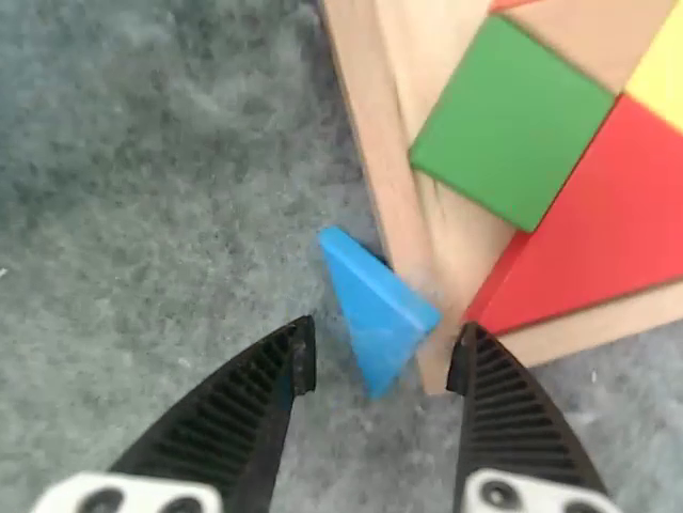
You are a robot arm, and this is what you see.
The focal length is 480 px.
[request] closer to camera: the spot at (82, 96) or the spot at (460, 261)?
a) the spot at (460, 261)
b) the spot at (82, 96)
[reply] b
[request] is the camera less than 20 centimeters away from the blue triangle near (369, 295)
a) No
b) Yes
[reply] b
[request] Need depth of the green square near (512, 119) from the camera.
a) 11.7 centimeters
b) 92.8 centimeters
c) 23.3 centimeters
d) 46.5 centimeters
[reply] a
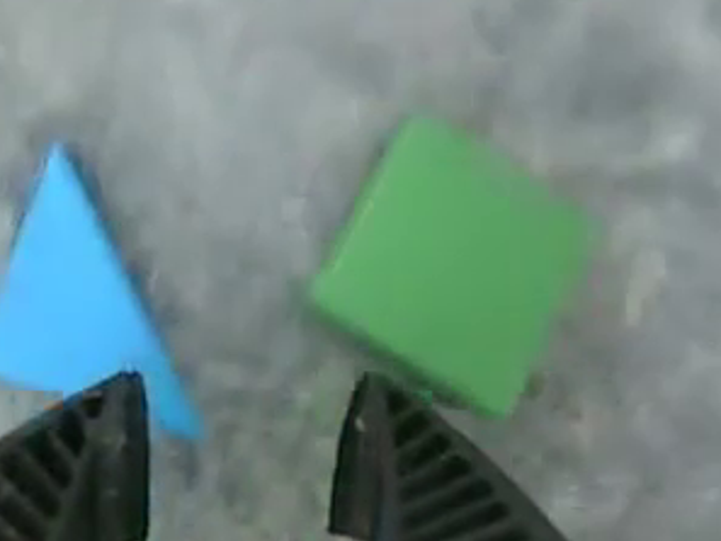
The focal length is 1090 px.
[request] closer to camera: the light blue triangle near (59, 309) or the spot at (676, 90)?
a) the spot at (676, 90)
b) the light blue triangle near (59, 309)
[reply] b
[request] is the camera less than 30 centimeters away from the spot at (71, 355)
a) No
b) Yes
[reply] b
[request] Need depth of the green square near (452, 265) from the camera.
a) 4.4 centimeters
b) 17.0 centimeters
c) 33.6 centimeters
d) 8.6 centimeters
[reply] b
